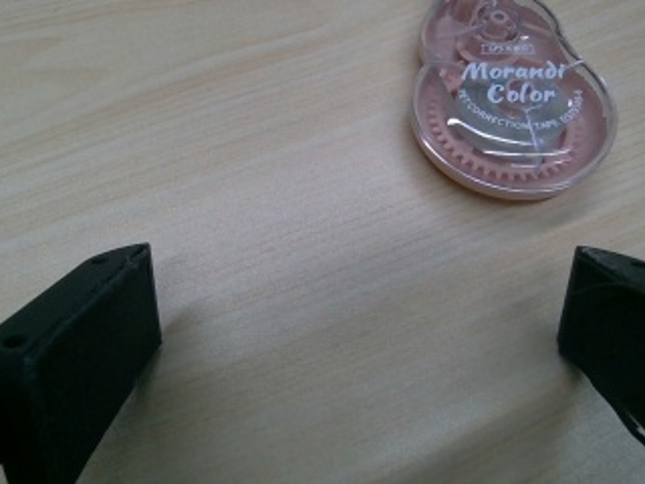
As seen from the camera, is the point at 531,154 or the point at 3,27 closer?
the point at 531,154

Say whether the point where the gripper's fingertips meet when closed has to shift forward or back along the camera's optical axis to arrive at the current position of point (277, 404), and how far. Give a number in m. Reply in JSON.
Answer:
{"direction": "back", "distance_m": 0.020}

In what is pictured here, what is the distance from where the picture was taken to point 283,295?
0.105m

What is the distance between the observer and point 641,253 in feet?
0.357

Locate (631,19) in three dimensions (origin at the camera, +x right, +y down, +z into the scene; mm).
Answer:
(105, -76, 148)

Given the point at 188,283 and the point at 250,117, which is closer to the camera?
the point at 188,283

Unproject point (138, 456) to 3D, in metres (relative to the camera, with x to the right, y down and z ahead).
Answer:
(-0.038, 0.044, 0.089)

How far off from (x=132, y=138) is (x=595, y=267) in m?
0.120

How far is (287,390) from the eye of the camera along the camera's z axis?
0.095 meters

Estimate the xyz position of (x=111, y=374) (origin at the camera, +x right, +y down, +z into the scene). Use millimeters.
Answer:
(-35, 22, 72)

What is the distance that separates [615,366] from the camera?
0.076 meters

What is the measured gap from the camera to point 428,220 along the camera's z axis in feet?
0.372

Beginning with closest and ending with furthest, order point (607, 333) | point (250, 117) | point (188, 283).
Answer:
1. point (607, 333)
2. point (188, 283)
3. point (250, 117)

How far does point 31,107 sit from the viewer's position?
0.132m

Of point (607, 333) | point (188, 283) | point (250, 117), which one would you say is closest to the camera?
point (607, 333)

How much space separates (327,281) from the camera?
0.106 metres

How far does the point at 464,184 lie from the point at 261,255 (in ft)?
0.183

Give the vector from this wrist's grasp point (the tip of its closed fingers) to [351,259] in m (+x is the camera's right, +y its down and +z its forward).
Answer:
(-0.002, -0.003, -0.005)

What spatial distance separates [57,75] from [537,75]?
0.466 ft

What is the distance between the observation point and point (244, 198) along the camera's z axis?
117mm

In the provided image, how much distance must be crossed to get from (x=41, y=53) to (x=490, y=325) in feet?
0.524

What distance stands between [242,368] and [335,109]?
7.8 centimetres

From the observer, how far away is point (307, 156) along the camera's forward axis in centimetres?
12.3

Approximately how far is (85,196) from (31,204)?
1.4 centimetres

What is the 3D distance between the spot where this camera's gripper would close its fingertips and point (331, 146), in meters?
0.037

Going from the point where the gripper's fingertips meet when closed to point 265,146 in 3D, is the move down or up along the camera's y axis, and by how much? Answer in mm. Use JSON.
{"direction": "up", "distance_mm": 35}

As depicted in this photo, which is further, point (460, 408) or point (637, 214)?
point (637, 214)
